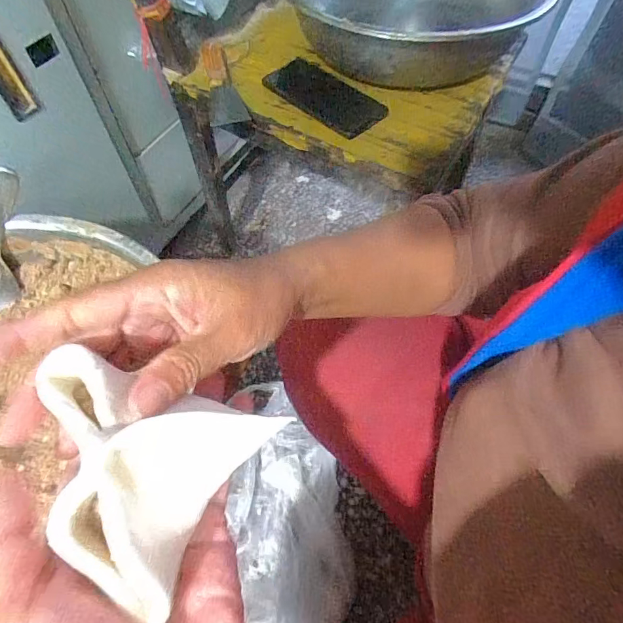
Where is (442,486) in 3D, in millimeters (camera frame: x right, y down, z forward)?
(82, 108, 265)

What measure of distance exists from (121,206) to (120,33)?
26.9 cm

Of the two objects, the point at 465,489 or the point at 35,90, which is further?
the point at 35,90

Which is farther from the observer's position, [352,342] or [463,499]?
[352,342]

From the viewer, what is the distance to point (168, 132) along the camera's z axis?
74.1 cm

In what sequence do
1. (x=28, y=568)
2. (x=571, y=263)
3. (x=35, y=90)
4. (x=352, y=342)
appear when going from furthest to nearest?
(x=35, y=90)
(x=352, y=342)
(x=571, y=263)
(x=28, y=568)

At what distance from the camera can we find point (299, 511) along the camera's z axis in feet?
2.184

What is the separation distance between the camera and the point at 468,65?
0.517m

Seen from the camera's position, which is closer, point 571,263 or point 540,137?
point 571,263

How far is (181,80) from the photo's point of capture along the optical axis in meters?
0.554

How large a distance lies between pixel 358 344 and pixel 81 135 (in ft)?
1.655

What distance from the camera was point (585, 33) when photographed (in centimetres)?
91.0

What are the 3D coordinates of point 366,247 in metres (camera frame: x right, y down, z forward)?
(0.038, -0.045, 0.285)

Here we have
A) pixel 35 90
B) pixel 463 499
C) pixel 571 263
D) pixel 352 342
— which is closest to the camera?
pixel 571 263

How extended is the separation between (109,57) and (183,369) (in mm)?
630

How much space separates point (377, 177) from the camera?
48.2cm

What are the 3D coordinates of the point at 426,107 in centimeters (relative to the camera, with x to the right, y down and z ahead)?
(15.0, -26.7, 52.7)

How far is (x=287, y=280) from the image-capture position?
24.2cm

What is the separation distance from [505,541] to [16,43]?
25.63 inches

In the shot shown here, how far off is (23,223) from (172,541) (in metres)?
0.421

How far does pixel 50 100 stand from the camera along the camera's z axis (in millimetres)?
524

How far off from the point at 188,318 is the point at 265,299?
0.133 feet

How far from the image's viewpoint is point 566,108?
1.040 meters
